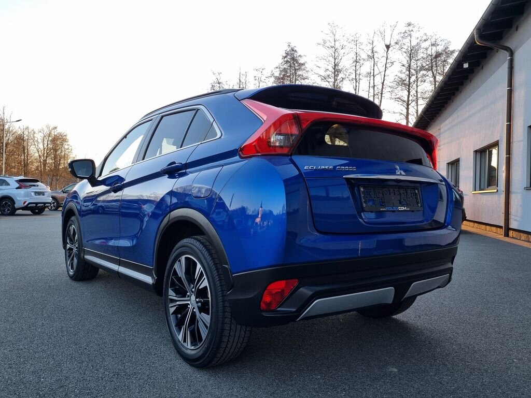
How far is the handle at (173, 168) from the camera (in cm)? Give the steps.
Opposite edges: (162, 174), (182, 163)
Real size ~ 13.0 cm
Apparent size = sqrt((182 - 162)**2 + (174 - 163)**2) = 23 px
Focal length ~ 400 px
Distance from the camera = focal length * real size / apparent size = 400 * 13.0 / 23 = 226.1 cm
